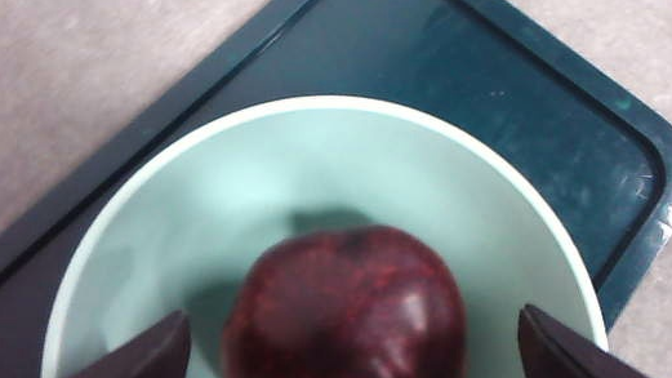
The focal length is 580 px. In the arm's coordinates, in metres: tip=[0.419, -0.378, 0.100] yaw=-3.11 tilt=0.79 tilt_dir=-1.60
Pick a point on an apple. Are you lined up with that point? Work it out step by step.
Apple: at (342, 343)
Spot straight below the gripper: (359, 330)
Offset right in the picture ≈ -0.003 m
Offset up in the picture ≈ -0.003 m
Picture right, in the arm's axes = (cos(yaw), sin(yaw)) = (cos(-3.11), sin(-3.11)) = (-1.000, -0.032)
Picture up, in the arm's axes = (-sin(yaw), cos(yaw)) = (0.032, -1.000)
Move = offset right × picture right + offset up × picture up = -0.003 × (-1.000, -0.032) + (-0.003) × (0.032, -1.000) = (0.003, 0.003) m
Target = tip + move = (0.419, -0.378) + (0.003, 0.003) = (0.422, -0.375) m
Distance to move = √(0.003² + 0.003²) = 0.004 m
Lined up (within 0.02 m)? 0.004 < 0.02, so yes
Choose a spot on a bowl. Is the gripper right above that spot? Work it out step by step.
Bowl: at (274, 170)
Spot straight below the gripper: (359, 330)
Offset right in the picture ≈ -0.022 m
Offset up in the picture ≈ 0.050 m
Picture right, in the arm's axes = (cos(yaw), sin(yaw)) = (cos(-3.11), sin(-3.11)) = (-1.000, -0.032)
Picture up, in the arm's axes = (-sin(yaw), cos(yaw)) = (0.032, -1.000)
Move = offset right × picture right + offset up × picture up = -0.022 × (-1.000, -0.032) + 0.050 × (0.032, -1.000) = (0.024, -0.049) m
Target = tip + move = (0.419, -0.378) + (0.024, -0.049) = (0.443, -0.427) m
Distance to move = √(0.024² + (-0.049)²) = 0.055 m
Lined up (within 0.02 m)? 0.055 ≥ 0.02, so no
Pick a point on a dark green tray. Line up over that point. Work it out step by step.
Dark green tray: at (386, 21)
Spot straight below the gripper: (359, 330)
Offset right in the picture ≈ 0.015 m
Offset up in the picture ≈ 0.128 m
Picture right, in the arm's axes = (cos(yaw), sin(yaw)) = (cos(-3.11), sin(-3.11)) = (-1.000, -0.032)
Picture up, in the arm's axes = (-sin(yaw), cos(yaw)) = (0.032, -1.000)
Move = offset right × picture right + offset up × picture up = 0.015 × (-1.000, -0.032) + 0.128 × (0.032, -1.000) = (-0.011, -0.128) m
Target = tip + move = (0.419, -0.378) + (-0.011, -0.128) = (0.408, -0.506) m
Distance to move = √((-0.011)² + (-0.128)²) = 0.128 m
Lined up to begin with (within 0.02 m)? 0.128 ≥ 0.02, so no
